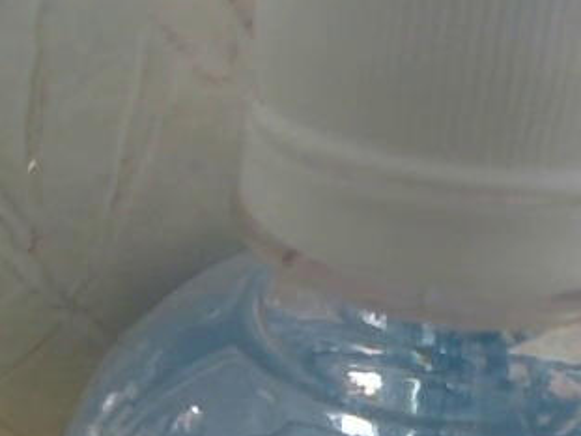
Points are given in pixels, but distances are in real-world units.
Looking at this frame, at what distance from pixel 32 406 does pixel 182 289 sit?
23 mm

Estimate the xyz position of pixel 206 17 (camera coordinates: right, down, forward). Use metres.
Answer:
(-0.009, -0.021, 0.080)

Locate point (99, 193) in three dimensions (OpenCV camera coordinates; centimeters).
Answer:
(-2.1, -0.3, 8.3)

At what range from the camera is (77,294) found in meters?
0.087

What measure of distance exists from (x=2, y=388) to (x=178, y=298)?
0.023m

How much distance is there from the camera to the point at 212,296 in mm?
85

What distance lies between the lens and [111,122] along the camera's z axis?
8.1 cm

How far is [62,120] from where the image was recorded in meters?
0.079

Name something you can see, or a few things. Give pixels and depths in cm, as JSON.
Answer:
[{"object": "bottle", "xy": [425, 420], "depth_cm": 6.7}]

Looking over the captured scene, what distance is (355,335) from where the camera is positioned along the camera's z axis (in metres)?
0.074

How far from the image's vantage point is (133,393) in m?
0.077

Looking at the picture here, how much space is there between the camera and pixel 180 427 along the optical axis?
0.234 ft

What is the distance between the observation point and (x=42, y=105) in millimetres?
78

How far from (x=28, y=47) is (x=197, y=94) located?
0.057ft
